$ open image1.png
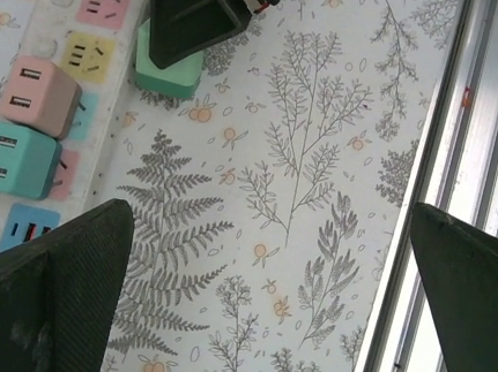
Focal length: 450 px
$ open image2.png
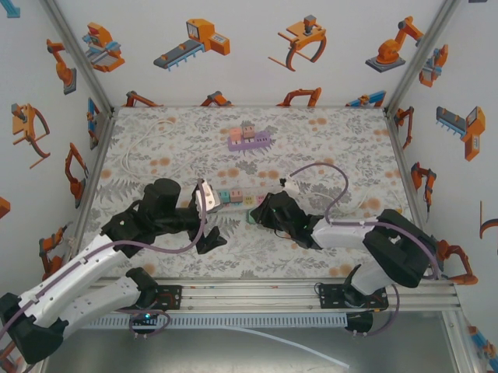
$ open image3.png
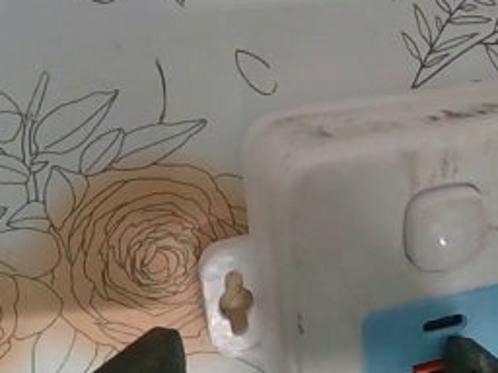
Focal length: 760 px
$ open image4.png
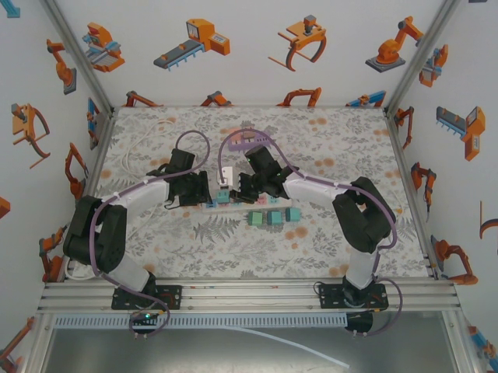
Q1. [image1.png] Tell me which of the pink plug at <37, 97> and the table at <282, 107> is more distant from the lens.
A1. the table

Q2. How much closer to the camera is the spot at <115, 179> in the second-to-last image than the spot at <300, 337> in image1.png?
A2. 17.2 centimeters

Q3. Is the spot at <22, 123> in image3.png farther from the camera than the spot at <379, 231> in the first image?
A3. no

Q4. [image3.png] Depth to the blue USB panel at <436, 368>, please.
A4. roughly 14.5 centimeters

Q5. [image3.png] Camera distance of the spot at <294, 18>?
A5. roughly 14.7 centimeters

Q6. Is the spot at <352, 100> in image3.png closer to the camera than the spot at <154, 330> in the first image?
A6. yes

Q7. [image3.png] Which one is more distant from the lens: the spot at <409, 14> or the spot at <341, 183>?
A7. the spot at <409, 14>

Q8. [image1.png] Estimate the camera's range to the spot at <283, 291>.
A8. roughly 32.6 centimeters

